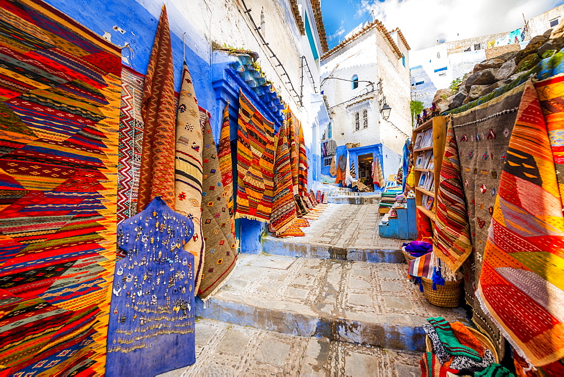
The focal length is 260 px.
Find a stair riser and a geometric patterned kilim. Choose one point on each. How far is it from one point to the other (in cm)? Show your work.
Stair riser: pixel (314, 326), depth ≈ 205.9 cm
Geometric patterned kilim: pixel (130, 143), depth ≈ 176.2 cm
Gap in the image plane ≈ 190.5 cm
Depth gap = 205.9 - 176.2 = 29.7 cm
Total distance = √(gap in the image plane² + depth gap²) = √(190.5² + 29.7²) = 192.8 cm
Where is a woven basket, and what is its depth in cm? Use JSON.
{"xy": [478, 337], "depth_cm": 164.0}
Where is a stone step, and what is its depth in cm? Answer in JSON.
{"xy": [326, 301], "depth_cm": 230.0}
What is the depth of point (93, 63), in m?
1.534
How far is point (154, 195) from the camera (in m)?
1.762
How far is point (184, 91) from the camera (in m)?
2.103
